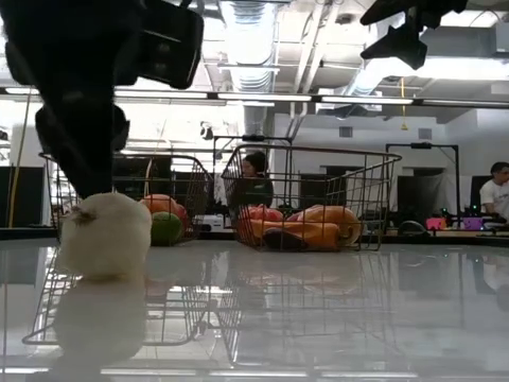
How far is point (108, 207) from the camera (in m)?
0.218
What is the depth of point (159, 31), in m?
0.220
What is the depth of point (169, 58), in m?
0.241
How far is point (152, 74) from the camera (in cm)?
25.6
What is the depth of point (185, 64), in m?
0.245
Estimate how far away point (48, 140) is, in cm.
22.5
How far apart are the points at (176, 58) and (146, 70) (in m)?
0.027
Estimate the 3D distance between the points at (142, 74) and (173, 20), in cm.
4.9
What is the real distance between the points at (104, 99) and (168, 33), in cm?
7.9
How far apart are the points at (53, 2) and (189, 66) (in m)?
0.102
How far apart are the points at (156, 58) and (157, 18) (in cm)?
2.7
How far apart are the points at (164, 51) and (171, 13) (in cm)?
2.4
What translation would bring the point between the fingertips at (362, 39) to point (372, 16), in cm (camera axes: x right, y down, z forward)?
0.3, -1.4, -3.4
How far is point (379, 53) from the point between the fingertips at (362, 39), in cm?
3.7
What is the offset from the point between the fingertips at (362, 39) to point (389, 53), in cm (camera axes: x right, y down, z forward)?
4.4, 1.0, 2.1
